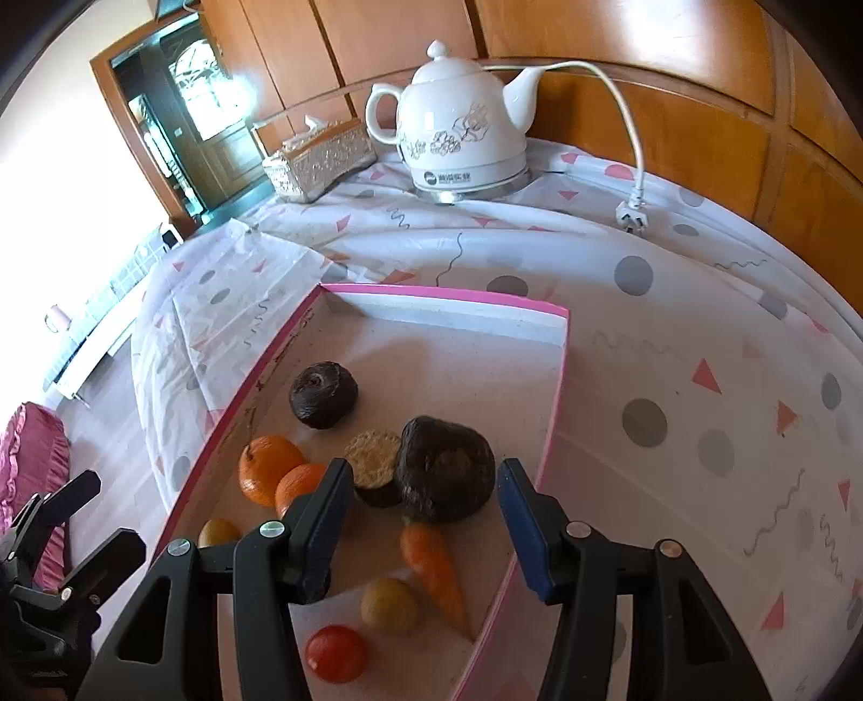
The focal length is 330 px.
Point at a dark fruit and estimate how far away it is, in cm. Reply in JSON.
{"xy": [324, 390], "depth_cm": 18.6}
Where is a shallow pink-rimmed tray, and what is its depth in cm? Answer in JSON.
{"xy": [480, 361], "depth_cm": 19.9}
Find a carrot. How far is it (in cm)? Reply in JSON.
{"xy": [426, 556], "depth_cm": 12.6}
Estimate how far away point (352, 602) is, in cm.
13.4
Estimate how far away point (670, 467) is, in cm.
13.7
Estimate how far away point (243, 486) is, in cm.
15.4
